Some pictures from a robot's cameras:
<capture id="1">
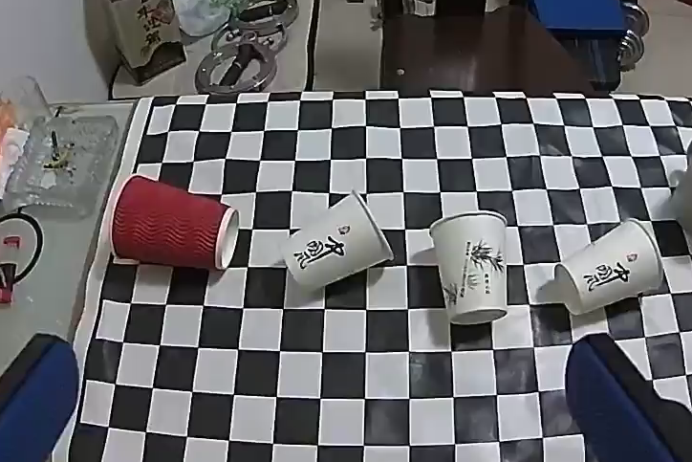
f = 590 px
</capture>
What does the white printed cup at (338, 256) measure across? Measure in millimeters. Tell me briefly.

Maybe 59 millimetres.

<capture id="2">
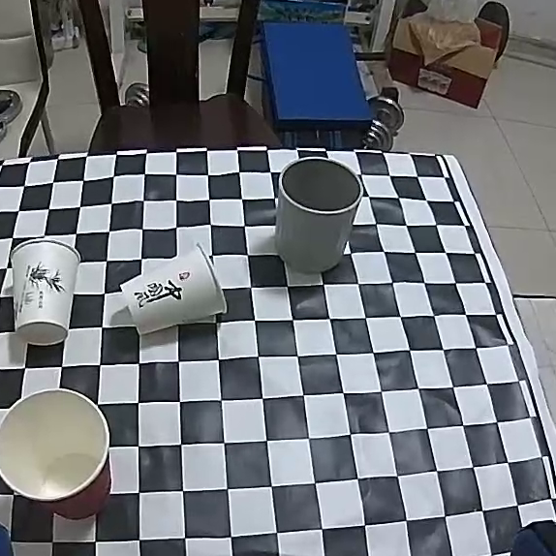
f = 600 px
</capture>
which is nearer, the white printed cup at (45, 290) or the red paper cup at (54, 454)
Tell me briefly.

That's the red paper cup.

